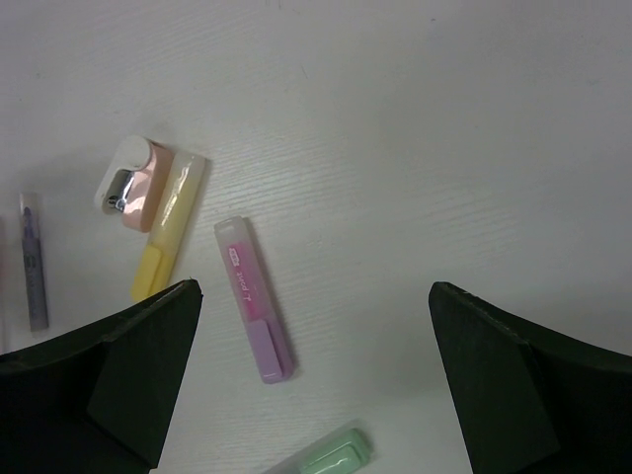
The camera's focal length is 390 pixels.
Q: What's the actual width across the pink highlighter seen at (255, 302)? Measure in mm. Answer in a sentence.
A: The pink highlighter seen at (255, 302) has a width of 23mm.
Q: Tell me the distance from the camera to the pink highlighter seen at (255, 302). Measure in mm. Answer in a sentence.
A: As far as I can tell, the pink highlighter seen at (255, 302) is 263mm from the camera.
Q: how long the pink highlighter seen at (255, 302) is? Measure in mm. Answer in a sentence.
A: Judging from the image, the pink highlighter seen at (255, 302) is about 115mm long.
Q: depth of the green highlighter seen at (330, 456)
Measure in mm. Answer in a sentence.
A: The z-distance from the camera to the green highlighter seen at (330, 456) is 251mm.
